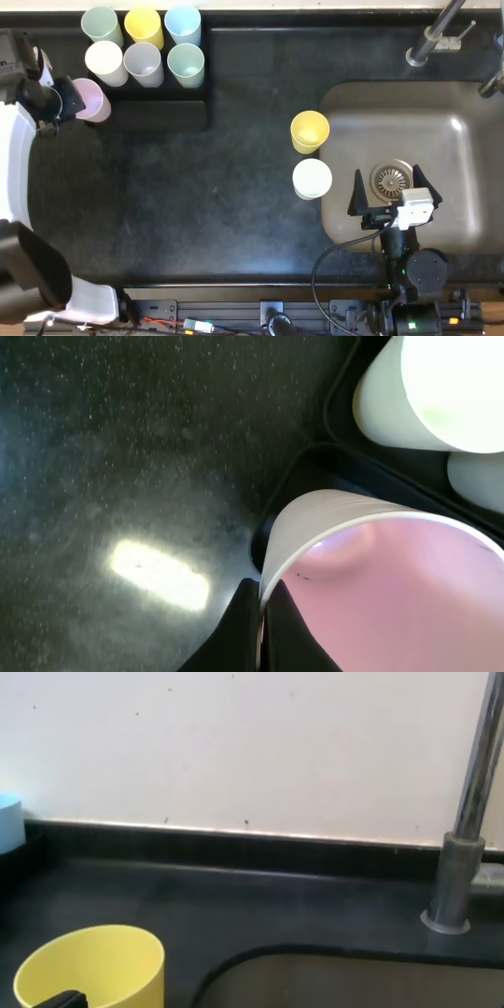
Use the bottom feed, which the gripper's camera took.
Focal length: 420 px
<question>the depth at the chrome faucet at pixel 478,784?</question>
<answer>I'd say 355 mm.</answer>
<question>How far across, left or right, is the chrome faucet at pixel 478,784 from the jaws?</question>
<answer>Probably 151 mm to the right.</answer>
